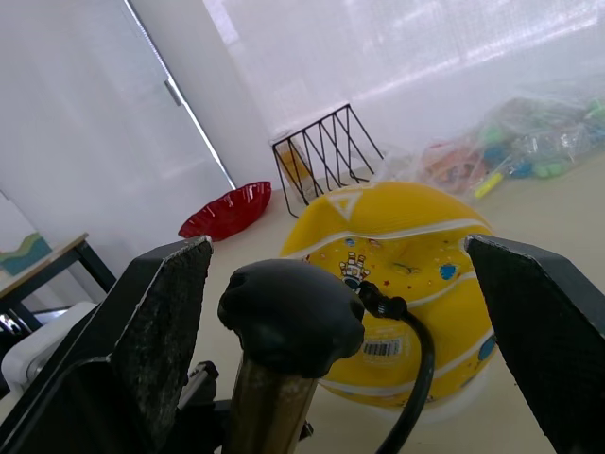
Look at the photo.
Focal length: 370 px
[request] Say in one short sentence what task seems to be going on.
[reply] A gripper seems to be reaching for a yellow round object on a table.
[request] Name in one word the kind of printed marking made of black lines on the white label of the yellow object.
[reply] Barcode
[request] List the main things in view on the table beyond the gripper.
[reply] Yellow round object, red dish, black wire rack, plastic bags of colorful items
[request] Need the farther of point column 272, row 383 and point column 227, row 215 from the camera. Use a full sentence.
[reply] When point column 272, row 383 and point column 227, row 215 are compared by camera distance, the farther is point column 227, row 215.
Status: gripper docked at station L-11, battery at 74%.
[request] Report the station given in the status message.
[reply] Station L-11
